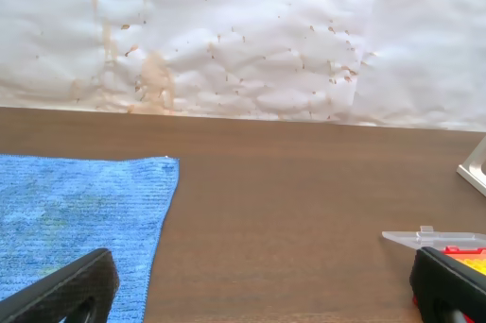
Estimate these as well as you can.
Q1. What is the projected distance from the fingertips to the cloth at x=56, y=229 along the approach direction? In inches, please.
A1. 6.4

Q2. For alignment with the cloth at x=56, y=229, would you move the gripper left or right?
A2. left

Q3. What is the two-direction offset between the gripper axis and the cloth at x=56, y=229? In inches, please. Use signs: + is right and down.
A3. [-8.6, 5.4]

